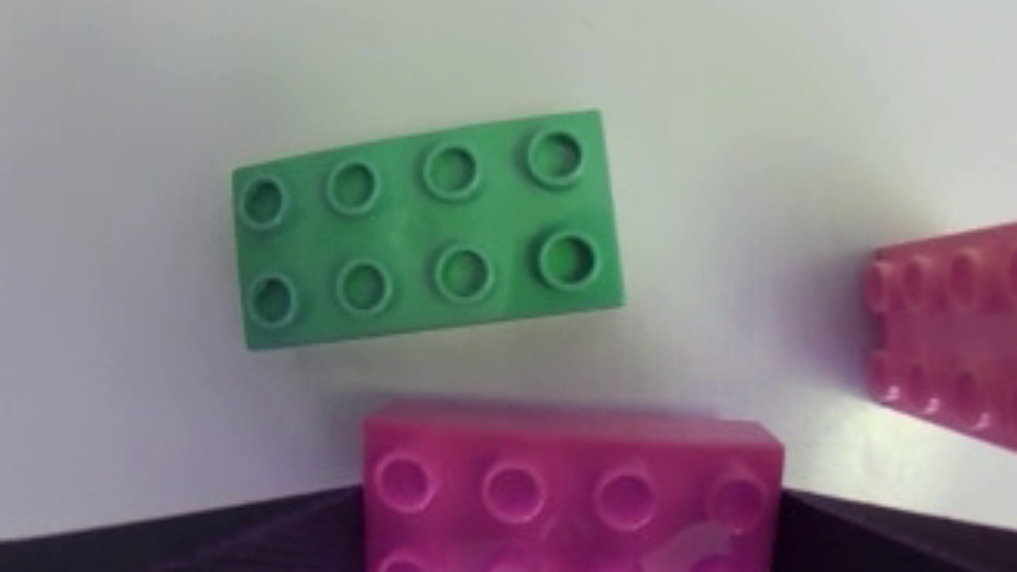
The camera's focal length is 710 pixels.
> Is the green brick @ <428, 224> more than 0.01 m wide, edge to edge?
yes
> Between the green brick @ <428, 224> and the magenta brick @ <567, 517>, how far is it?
roughly 0.05 m
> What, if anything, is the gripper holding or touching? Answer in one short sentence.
The gripper is holding a magenta toy brick between its dark jaws.
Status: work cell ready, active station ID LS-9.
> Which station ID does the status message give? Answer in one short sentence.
The active station ID is LS-9.
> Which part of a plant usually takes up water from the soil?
The roots
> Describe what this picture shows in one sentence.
A gripper holds a magenta toy brick at the bottom of the view, with a green toy brick and a pinkish-red one lying on a pale surface.
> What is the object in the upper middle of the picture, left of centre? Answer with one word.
Brick
